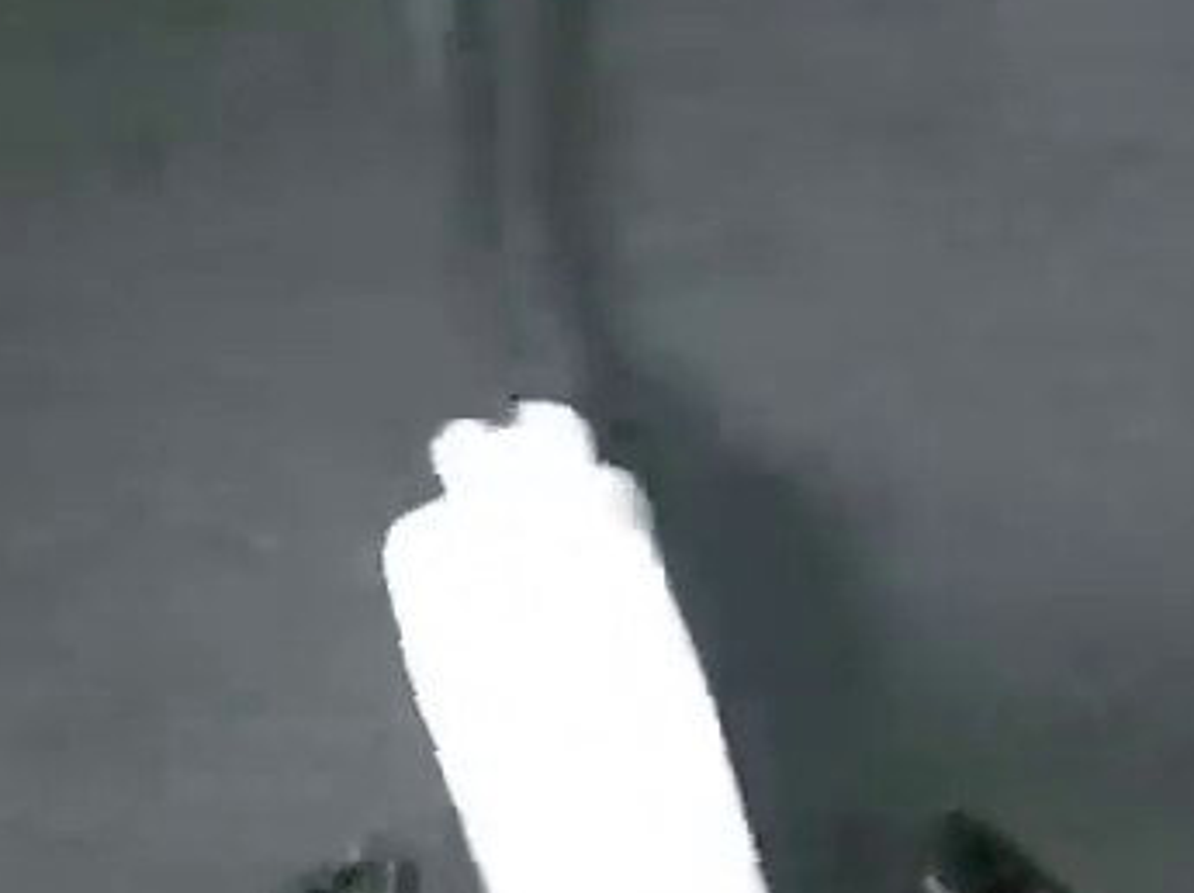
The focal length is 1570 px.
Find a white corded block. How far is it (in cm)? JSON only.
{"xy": [565, 711], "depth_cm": 12.3}
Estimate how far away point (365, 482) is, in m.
0.139
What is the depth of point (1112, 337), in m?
0.126
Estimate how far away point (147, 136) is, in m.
0.125
